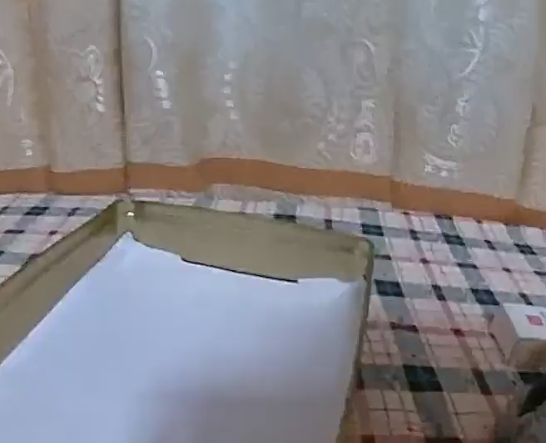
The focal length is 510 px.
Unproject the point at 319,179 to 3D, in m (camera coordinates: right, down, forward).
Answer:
(0.049, -0.046, 0.546)

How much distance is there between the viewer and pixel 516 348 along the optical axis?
0.302 m

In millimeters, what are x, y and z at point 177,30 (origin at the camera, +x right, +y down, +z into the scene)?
(-91, -189, 468)

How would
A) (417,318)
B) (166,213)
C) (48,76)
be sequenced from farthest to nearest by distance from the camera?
(48,76), (166,213), (417,318)

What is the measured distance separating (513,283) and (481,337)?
110 millimetres

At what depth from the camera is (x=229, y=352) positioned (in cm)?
29.4

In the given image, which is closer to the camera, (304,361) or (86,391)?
(86,391)

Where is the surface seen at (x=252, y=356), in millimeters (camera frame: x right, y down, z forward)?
(-12, 79, 292)

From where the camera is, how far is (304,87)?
0.502 metres

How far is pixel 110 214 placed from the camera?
36.7 cm

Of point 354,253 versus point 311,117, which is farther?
point 311,117

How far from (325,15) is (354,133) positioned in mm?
127

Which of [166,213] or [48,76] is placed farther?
[48,76]

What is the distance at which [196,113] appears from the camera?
20.31 inches

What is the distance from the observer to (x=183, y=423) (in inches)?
9.40

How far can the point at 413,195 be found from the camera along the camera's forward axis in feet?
1.792

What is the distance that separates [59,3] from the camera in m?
0.444

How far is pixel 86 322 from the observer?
11.94 inches

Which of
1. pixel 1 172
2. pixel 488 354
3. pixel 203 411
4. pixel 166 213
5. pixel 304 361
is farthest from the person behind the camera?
pixel 1 172

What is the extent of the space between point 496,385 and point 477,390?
17 millimetres

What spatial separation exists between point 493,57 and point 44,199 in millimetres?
495

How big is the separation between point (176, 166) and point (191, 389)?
12.14 inches

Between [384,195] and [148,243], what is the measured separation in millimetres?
271
